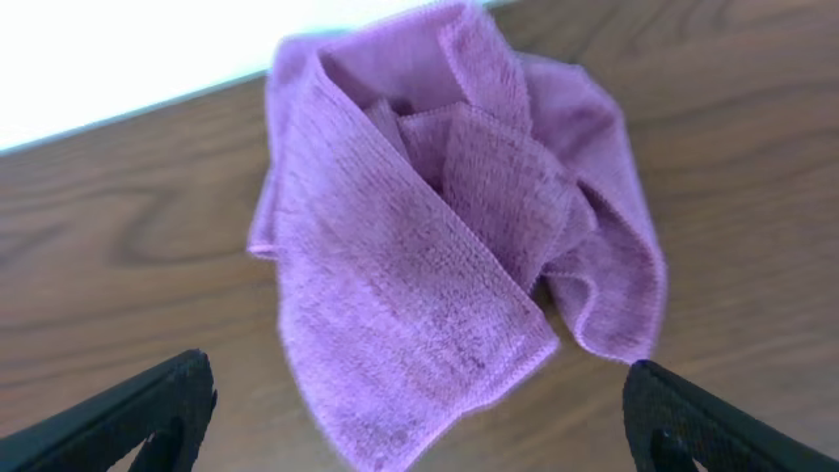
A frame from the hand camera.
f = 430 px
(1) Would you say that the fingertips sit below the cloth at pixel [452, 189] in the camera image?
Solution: Yes.
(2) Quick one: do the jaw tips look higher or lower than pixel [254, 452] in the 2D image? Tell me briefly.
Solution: The jaw tips are higher in the 2D image.
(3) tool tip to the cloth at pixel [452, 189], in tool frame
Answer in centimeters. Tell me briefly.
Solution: About 1.7 centimetres right, 0.6 centimetres up and 12.2 centimetres forward.
